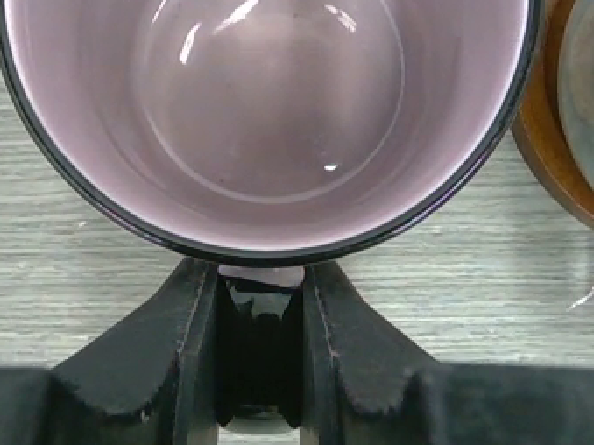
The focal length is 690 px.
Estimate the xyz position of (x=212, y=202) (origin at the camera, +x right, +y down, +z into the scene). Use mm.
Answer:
(-18, -4, 144)

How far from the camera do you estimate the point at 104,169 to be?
114 mm

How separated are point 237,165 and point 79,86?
44 mm

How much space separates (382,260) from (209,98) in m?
0.080

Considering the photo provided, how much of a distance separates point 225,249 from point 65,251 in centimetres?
11.8

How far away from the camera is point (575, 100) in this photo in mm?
165

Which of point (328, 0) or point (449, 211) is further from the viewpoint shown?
point (449, 211)

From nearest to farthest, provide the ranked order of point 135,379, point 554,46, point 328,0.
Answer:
point 135,379 < point 328,0 < point 554,46

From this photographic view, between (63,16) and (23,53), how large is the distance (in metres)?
0.016

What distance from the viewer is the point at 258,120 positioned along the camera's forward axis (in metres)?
0.156

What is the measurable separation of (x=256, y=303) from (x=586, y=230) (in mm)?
127

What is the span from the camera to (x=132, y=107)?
0.142 meters

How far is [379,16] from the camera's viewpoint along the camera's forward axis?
0.494 feet

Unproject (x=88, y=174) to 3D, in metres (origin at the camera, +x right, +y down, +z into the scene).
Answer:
(-0.033, -0.008, 0.106)

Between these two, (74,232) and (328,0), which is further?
(74,232)

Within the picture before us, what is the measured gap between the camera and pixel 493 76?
114mm

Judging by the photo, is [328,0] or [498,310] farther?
[498,310]

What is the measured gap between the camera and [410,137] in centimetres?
14.1

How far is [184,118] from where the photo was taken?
0.153 metres

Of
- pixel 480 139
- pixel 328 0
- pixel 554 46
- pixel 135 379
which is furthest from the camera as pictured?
pixel 554 46

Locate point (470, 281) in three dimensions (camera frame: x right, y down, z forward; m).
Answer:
(0.051, 0.017, 0.208)

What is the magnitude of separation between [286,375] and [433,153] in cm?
4.8

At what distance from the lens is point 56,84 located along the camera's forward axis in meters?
0.114
